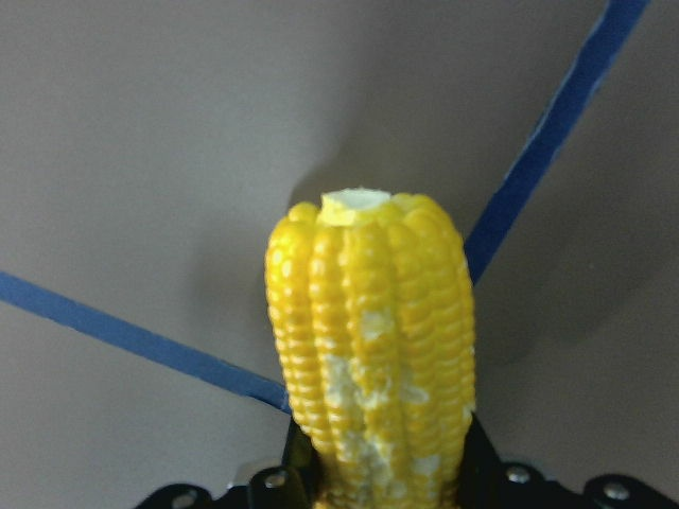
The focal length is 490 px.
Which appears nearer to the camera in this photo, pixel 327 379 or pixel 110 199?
pixel 327 379

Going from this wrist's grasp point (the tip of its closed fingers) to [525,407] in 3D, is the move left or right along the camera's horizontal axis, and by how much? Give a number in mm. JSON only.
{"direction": "right", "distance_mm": 50}

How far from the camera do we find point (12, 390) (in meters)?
0.165

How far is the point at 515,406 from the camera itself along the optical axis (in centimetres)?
16.8

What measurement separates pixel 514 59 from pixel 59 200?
0.134m

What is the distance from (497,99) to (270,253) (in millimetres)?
76

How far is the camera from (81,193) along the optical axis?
143 millimetres

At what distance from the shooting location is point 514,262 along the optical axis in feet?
0.495

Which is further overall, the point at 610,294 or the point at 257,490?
the point at 610,294

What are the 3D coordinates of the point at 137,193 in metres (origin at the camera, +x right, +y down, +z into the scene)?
(-0.060, -0.018, 0.143)

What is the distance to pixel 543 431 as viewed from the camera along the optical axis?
17.1cm

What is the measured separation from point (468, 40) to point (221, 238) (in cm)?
8.9

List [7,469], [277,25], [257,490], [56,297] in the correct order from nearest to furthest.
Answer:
[257,490]
[277,25]
[56,297]
[7,469]

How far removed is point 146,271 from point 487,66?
115 millimetres

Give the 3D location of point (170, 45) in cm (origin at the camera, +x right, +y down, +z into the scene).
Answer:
(-4.6, -5.6, 13.0)

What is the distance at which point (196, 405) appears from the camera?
167mm

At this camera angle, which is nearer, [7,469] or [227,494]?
[227,494]

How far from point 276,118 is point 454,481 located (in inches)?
4.19

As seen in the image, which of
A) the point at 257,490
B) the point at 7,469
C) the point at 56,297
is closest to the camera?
the point at 257,490

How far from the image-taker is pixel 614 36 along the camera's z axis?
0.130 m

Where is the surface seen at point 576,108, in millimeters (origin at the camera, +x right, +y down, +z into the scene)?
(65, -41, 136)

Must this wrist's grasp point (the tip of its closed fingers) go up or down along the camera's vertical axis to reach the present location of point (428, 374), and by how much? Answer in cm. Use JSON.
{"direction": "up", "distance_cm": 3.1}

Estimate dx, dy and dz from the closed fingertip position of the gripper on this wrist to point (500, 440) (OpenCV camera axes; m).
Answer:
(0.043, 0.007, 0.013)

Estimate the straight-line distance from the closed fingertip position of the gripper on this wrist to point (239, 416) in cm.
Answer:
4.9

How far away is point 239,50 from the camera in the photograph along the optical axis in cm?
13.1

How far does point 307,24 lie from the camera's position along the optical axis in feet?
0.422
